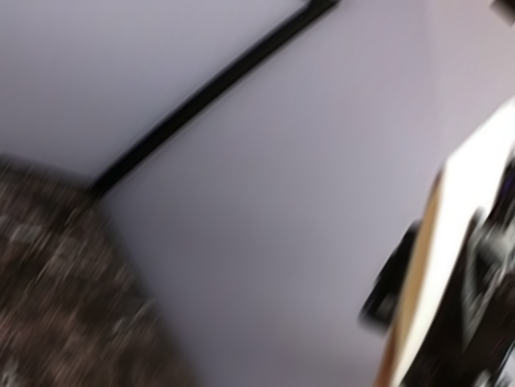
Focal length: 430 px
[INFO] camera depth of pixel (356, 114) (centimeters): 81.6
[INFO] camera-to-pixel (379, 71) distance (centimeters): 81.4
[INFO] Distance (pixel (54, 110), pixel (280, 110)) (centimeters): 44.3
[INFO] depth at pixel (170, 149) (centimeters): 93.9
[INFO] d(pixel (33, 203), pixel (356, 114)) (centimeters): 62.1
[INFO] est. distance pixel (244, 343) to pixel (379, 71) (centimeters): 60.2
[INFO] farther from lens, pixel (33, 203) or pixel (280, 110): pixel (280, 110)
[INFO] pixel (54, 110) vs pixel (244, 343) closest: pixel (54, 110)
